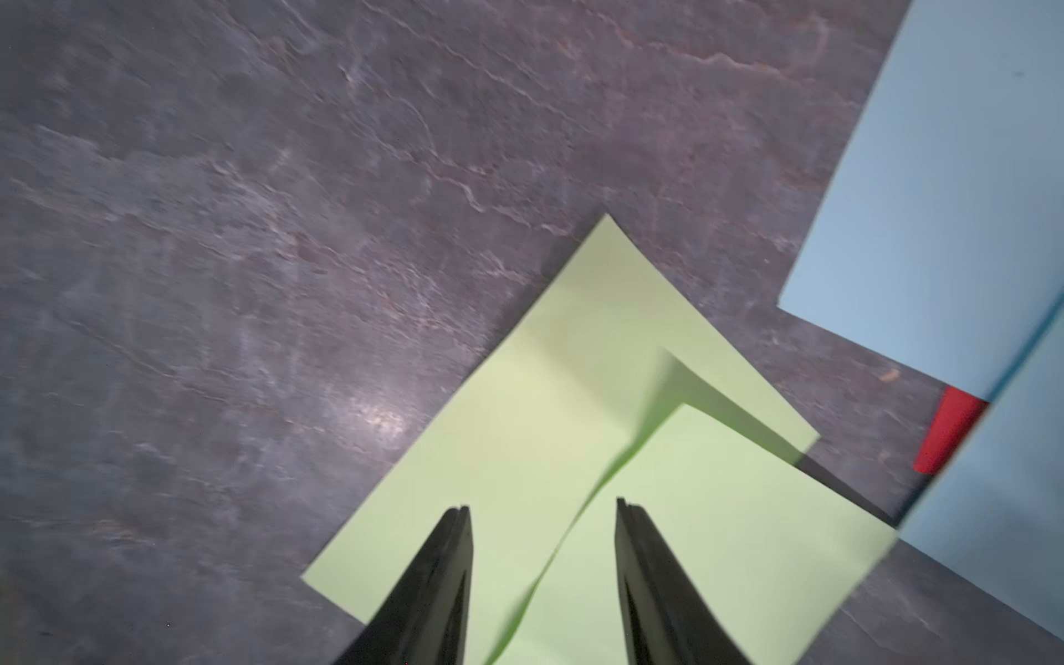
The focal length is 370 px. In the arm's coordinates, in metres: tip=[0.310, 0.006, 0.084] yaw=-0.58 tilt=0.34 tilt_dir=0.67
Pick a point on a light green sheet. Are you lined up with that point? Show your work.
Light green sheet: pixel (611, 352)
Spot straight below the gripper: (520, 420)
Error right in the picture ≈ 0.040 m
Error up in the picture ≈ 0.028 m
Picture right, in the arm's axes = (cos(yaw), sin(yaw)) = (cos(-0.58), sin(-0.58)) = (0.836, -0.548)
Picture up, in the arm's axes = (-sin(yaw), cos(yaw)) = (0.548, 0.836)
Move = error right * picture right + error up * picture up = 0.040 * (0.836, -0.548) + 0.028 * (0.548, 0.836) = (0.049, 0.001) m
New position = tip + move = (0.310, 0.006) + (0.049, 0.001) = (0.359, 0.007) m
Length of the move = sqrt(0.049^2 + 0.001^2) = 0.049 m
Lined up (within 0.02 m)? 0.049 >= 0.02, so no
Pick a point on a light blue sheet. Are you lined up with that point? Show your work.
Light blue sheet: pixel (929, 271)
Spot straight below the gripper: (520, 420)
Error right in the picture ≈ 0.187 m
Error up in the picture ≈ 0.059 m
Picture right, in the arm's axes = (cos(yaw), sin(yaw)) = (cos(-0.58), sin(-0.58)) = (0.836, -0.548)
Picture up, in the arm's axes = (-sin(yaw), cos(yaw)) = (0.548, 0.836)
Move = error right * picture right + error up * picture up = 0.187 * (0.836, -0.548) + 0.059 * (0.548, 0.836) = (0.189, -0.053) m
New position = tip + move = (0.310, 0.006) + (0.189, -0.053) = (0.499, -0.047) m
Length of the move = sqrt(0.189^2 + (-0.053)^2) = 0.196 m
Lined up (within 0.02 m)? 0.196 >= 0.02, so no
